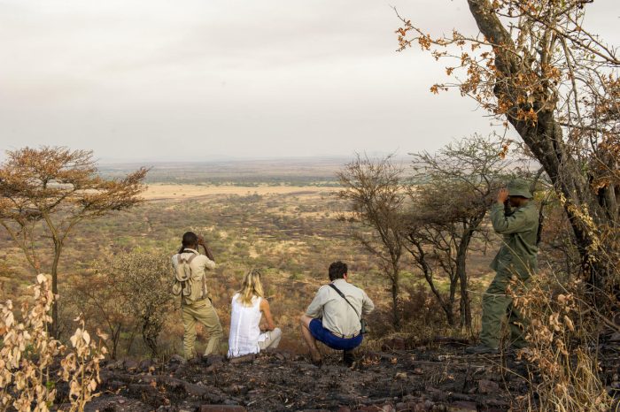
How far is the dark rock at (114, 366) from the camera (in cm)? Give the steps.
Edge pixels: (104, 366), (125, 365)
Actual size: about 22.1 cm
Size in pixels = sqrt((125 - 104)^2 + (366 - 365)^2) = 21 px
Focal length: about 500 px
Distance from the camera = focal length * actual size / size in pixels = 500 * 22.1 / 21 = 526.2 cm
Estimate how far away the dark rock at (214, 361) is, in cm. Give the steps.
Edge pixels: (203, 361), (225, 357)
Actual size: about 25.3 cm
Size in pixels = sqrt((225 - 203)^2 + (361 - 357)^2) = 22 px
Distance from the camera = focal length * actual size / size in pixels = 500 * 25.3 / 22 = 575.0 cm
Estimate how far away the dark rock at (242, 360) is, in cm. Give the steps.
Edge pixels: (228, 362), (257, 356)
Actual size: about 33.2 cm
Size in pixels = sqrt((257 - 228)^2 + (362 - 356)^2) = 30 px
Distance from the camera = focal length * actual size / size in pixels = 500 * 33.2 / 30 = 553.3 cm
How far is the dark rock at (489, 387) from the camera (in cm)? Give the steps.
Edge pixels: (477, 386), (499, 388)
Actual size: about 17.6 cm
Size in pixels = sqrt((499 - 477)^2 + (388 - 386)^2) = 22 px
Distance from the camera = focal length * actual size / size in pixels = 500 * 17.6 / 22 = 400.0 cm
